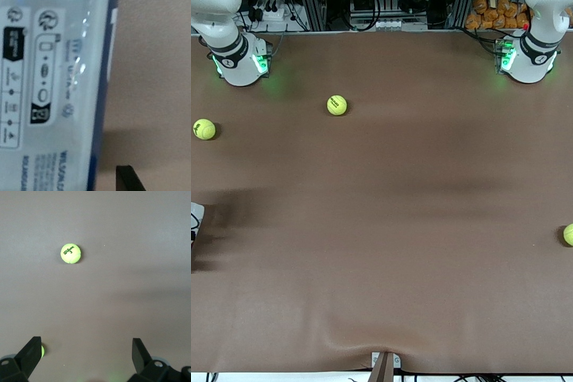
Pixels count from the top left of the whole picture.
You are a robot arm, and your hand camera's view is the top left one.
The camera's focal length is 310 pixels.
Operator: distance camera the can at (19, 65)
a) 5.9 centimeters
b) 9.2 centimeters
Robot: b
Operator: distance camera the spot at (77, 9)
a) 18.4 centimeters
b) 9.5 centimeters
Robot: b
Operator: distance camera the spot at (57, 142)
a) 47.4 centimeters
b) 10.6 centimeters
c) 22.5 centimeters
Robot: b
